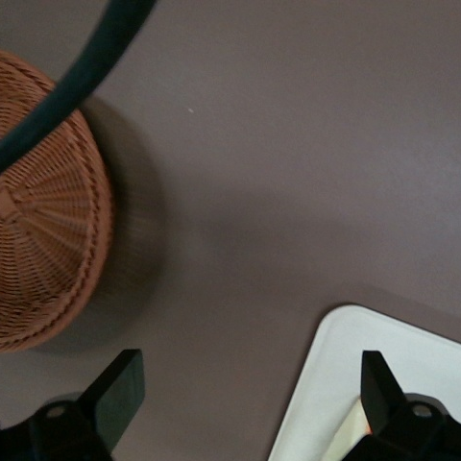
The basket at (x=31, y=240) — how much sideways and how much up or down to line up in centimeters?
=> 25.2 cm to the left and 0.9 cm up.
